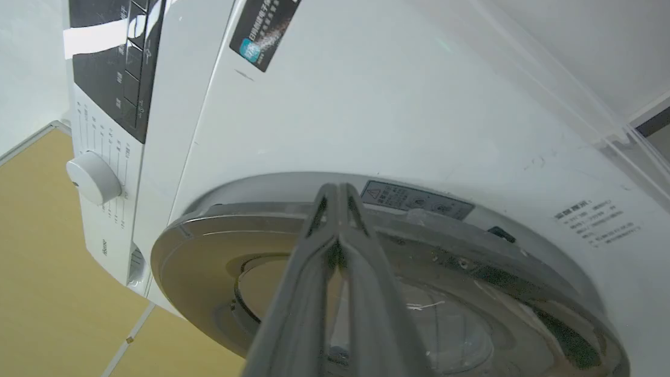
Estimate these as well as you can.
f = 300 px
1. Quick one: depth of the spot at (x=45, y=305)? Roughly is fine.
864 millimetres.
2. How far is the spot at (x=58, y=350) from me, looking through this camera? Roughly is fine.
Around 833 millimetres.
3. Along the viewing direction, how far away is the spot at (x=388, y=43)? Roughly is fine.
Around 148 millimetres.
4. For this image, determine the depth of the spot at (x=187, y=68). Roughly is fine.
191 millimetres from the camera.
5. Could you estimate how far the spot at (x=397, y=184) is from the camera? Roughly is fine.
It's 207 millimetres away.
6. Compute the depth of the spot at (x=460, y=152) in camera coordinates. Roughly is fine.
I'd say 179 millimetres.
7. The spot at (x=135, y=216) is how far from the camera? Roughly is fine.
Around 348 millimetres.
